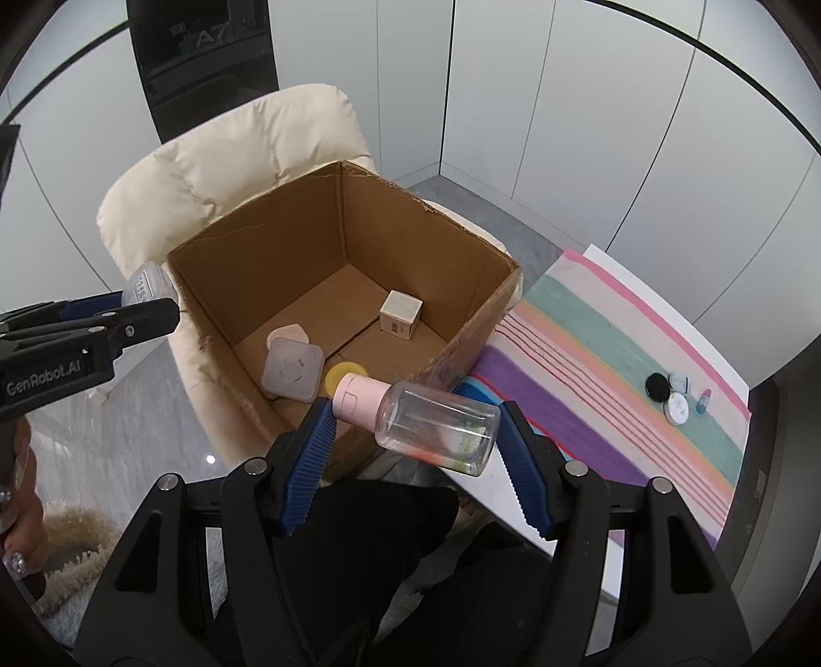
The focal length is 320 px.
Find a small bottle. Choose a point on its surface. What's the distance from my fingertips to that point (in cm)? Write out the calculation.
Where the fingertips would meet: at (415, 412), depth: about 12.9 cm
Small bottle: at (429, 425), depth: about 11.0 cm
Ahead = object depth - fingertip depth = 11.0 - 12.9 = -1.9 cm
Right of the fingertips: about 0.5 cm
Down from the fingertips: about -0.1 cm
Total distance = sqrt(ahead^2 + right^2 + down^2) = sqrt((-1.9)^2 + 0.5^2 + (-0.1)^2) = 2.0 cm
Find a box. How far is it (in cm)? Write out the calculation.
Location: (400, 311)
Opposite edges: (392, 334), (406, 294)
Span in pixels = sqrt((406 - 392)^2 + (334 - 294)^2) = 42 px
Actual span: about 6.4 cm
Depth = focal length * actual span / span in pixels = 320 * 6.4 / 42 = 48.8 cm
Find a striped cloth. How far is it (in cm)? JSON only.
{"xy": [577, 348], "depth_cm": 44.6}
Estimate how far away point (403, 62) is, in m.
0.868
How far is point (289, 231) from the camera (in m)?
0.414
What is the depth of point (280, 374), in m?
0.401
